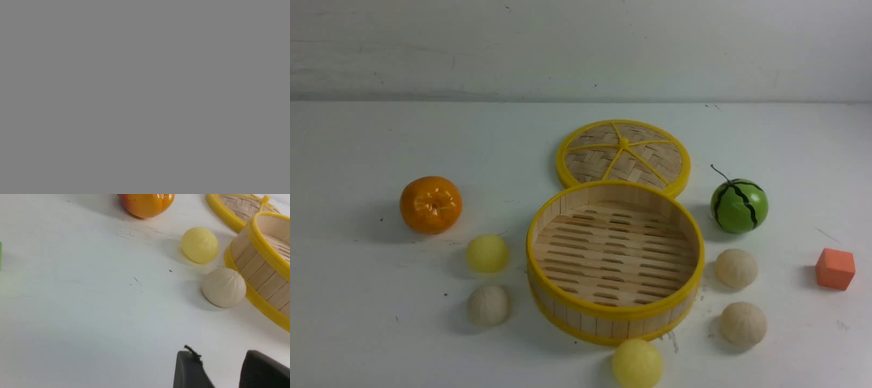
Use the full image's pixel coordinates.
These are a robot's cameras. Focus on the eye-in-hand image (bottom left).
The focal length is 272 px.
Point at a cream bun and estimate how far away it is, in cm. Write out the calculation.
Location: (224, 287)
Endpoints: (211, 271), (237, 304)
Span in the image = sqrt((237 - 211)^2 + (304 - 271)^2) = 42 px
True span: about 4.9 cm
Depth = focal length * true span / span in the image = 272 * 4.9 / 42 = 31.7 cm
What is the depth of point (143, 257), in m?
0.35
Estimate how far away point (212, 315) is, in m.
0.32
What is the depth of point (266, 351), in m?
0.31
